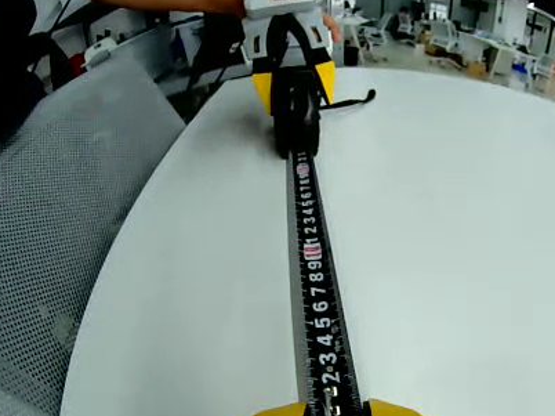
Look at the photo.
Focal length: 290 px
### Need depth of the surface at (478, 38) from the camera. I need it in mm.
3034 millimetres from the camera.

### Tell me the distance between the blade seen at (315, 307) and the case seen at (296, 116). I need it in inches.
~7.4 inches

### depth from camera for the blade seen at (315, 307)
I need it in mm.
About 150 millimetres.

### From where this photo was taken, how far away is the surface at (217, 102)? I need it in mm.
Roughly 489 millimetres.

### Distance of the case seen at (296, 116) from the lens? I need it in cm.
Depth: 27.3 centimetres.

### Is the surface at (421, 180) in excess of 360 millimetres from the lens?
no

